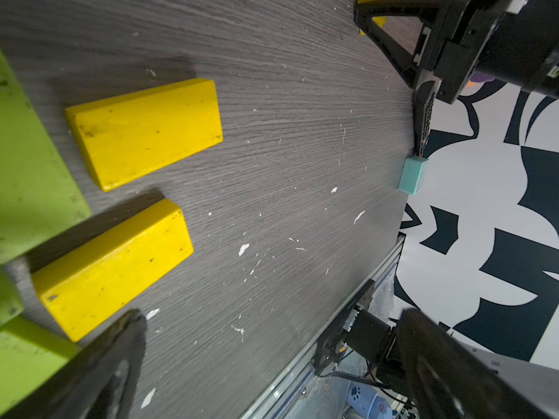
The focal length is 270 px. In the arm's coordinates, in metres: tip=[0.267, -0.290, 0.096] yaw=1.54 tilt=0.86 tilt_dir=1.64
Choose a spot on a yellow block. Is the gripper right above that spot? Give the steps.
Yellow block: at (135, 132)
Where the gripper would land: (170, 248)
Gap right in the image ≈ -0.007 m
Gap up in the image ≈ 0.058 m
Image right, in the arm's axes = (cos(yaw), sin(yaw)) = (cos(1.54), sin(1.54)) = (0.031, 1.000)
Image up, in the arm's axes = (-sin(yaw), cos(yaw)) = (-1.000, 0.031)
Move = gap right × image right + gap up × image up = -0.007 × (0.031, 1.000) + 0.058 × (-1.000, 0.031) = (-0.058, -0.005) m
New position = tip + move = (0.267, -0.290) + (-0.058, -0.005) = (0.209, -0.295) m
Distance to move = √((-0.058)² + (-0.005)²) = 0.058 m
Lined up (within 0.02 m)? 0.058 ≥ 0.02, so no
